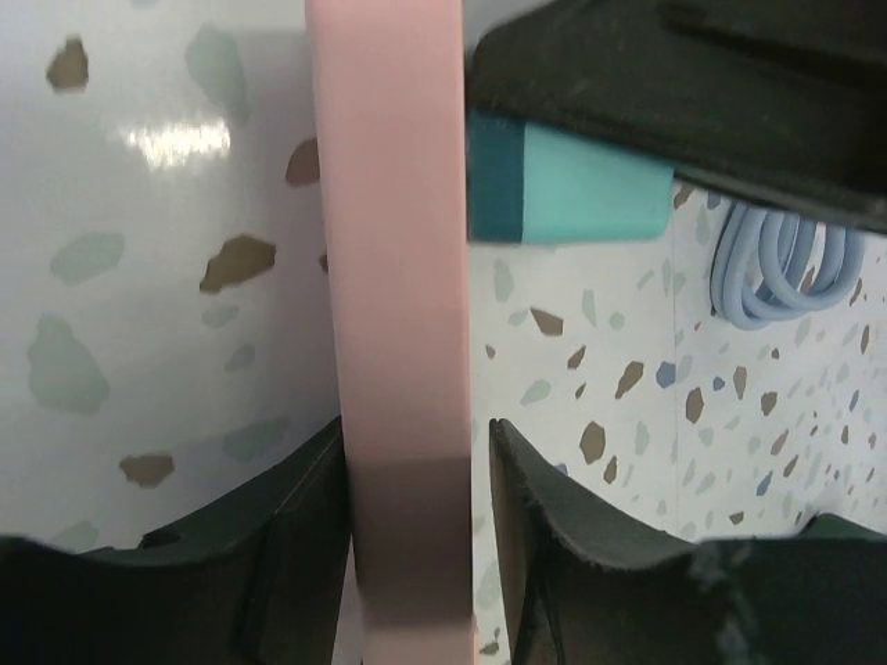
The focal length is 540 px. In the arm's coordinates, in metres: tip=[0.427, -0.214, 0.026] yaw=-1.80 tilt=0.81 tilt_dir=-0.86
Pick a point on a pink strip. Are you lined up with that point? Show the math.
Pink strip: pixel (385, 54)
Spot straight below the gripper: (396, 409)
Gap right in the image ≈ -0.025 m
Gap up in the image ≈ 0.084 m
Image right, in the arm's axes = (cos(yaw), sin(yaw)) = (cos(-1.80), sin(-1.80)) = (-0.227, -0.974)
Image up, in the arm's axes = (-sin(yaw), cos(yaw)) = (0.974, -0.227)
Move = gap right × image right + gap up × image up = -0.025 × (-0.227, -0.974) + 0.084 × (0.974, -0.227) = (0.087, 0.005) m
Target = tip + move = (0.427, -0.214) + (0.087, 0.005) = (0.514, -0.209) m
Length of the move = √(0.087² + 0.005²) = 0.087 m
Lined up (within 0.02 m)? 0.087 ≥ 0.02, so no
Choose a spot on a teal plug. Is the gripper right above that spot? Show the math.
Teal plug: pixel (546, 186)
Spot straight below the gripper: (396, 409)
Gap right in the image ≈ 0.008 m
Gap up in the image ≈ 0.062 m
Image right, in the arm's axes = (cos(yaw), sin(yaw)) = (cos(-1.80), sin(-1.80)) = (-0.227, -0.974)
Image up, in the arm's axes = (-sin(yaw), cos(yaw)) = (0.974, -0.227)
Move = gap right × image right + gap up × image up = 0.008 × (-0.227, -0.974) + 0.062 × (0.974, -0.227) = (0.059, -0.022) m
Target = tip + move = (0.427, -0.214) + (0.059, -0.022) = (0.486, -0.236) m
Length of the move = √(0.059² + (-0.022)²) = 0.063 m
Lined up (within 0.02 m)? 0.063 ≥ 0.02, so no
